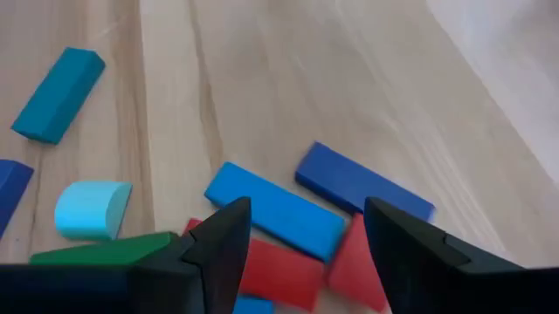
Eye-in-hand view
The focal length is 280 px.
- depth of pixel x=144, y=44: 22.7 centimeters.
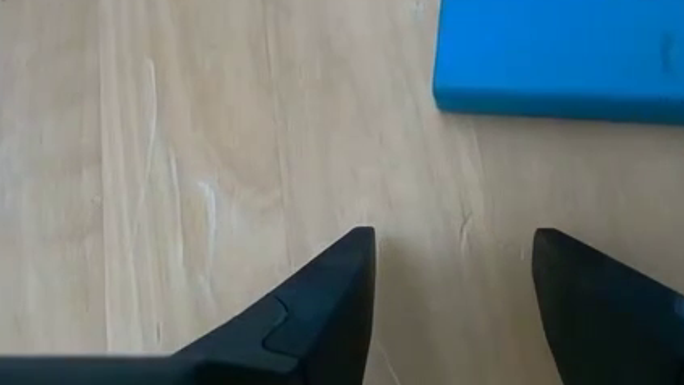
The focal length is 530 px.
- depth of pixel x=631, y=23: 9.7 centimeters.
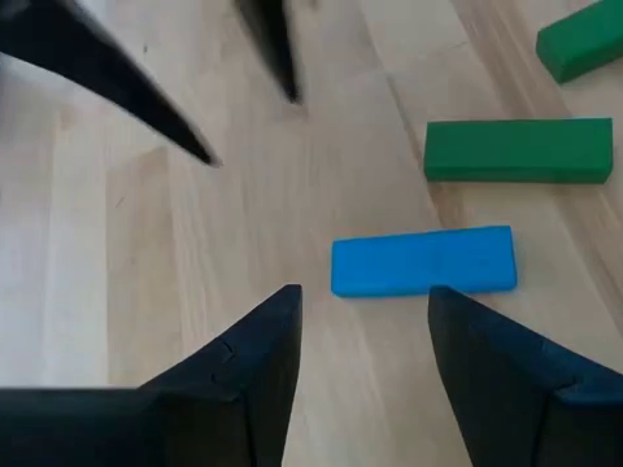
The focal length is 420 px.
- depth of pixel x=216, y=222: 23.5 centimeters.
